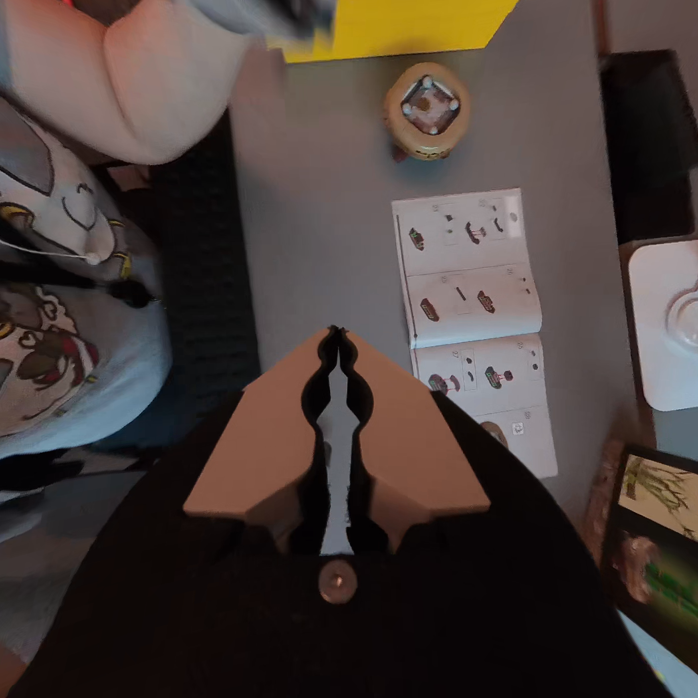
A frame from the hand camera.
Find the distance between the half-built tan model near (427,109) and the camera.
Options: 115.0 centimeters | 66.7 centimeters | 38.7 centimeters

38.7 centimeters

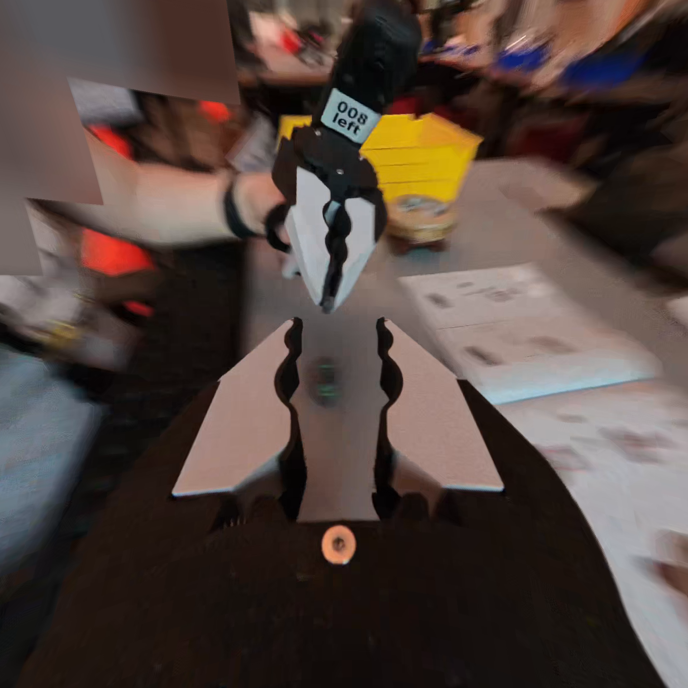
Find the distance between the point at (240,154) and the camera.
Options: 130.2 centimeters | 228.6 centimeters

130.2 centimeters

